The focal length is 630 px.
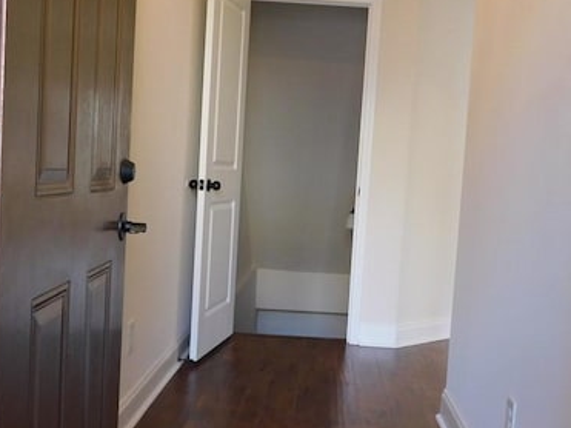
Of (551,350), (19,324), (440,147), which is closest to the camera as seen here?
(19,324)

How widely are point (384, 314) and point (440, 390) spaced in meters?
0.83

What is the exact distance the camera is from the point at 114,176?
5.12ft

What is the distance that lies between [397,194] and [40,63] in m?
3.09

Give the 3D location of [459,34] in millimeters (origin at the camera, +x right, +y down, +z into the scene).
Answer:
(1153, -1183, 4155)

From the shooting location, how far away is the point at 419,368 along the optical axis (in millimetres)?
3605

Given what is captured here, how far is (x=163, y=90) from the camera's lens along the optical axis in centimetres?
283

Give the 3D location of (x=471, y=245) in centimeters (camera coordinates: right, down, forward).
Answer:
(72, 12, 241)

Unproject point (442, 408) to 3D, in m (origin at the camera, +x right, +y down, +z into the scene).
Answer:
(0.71, 0.88, 2.80)

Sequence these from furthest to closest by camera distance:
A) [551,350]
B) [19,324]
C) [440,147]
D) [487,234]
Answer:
1. [440,147]
2. [487,234]
3. [551,350]
4. [19,324]

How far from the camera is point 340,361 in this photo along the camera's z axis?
3689 mm

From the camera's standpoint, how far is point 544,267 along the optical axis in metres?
1.60

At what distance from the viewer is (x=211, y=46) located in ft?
11.0

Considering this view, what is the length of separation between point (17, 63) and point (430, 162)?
11.3ft

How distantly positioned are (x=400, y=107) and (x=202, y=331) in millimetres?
1817

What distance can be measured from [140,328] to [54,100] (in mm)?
1658

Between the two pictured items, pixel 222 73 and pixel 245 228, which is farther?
pixel 245 228

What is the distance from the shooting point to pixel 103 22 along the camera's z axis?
1403mm

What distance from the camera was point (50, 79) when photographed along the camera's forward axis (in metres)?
1.12

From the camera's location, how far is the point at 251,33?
5313mm

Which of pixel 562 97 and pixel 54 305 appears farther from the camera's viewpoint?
pixel 562 97

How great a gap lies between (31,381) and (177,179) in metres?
2.11
